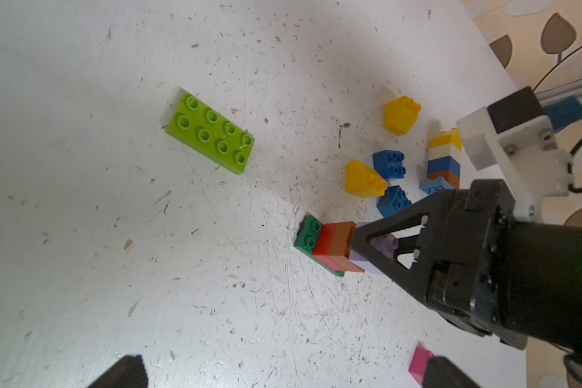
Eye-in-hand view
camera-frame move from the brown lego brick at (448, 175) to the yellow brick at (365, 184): 13.9 cm left, 1.9 cm down and 9.1 cm back
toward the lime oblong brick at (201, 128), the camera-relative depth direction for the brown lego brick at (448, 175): closer
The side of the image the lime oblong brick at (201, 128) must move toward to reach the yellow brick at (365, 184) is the right.
